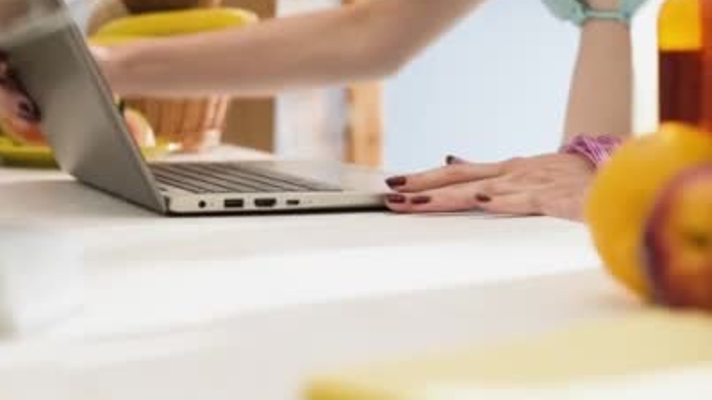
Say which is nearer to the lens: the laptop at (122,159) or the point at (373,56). the laptop at (122,159)
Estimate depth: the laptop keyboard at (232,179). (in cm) 154.2 cm
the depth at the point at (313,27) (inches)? 83.2 in
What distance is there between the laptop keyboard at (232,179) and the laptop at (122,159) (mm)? 164 mm
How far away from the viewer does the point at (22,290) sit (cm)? 99.5 cm
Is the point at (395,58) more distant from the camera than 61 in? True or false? true
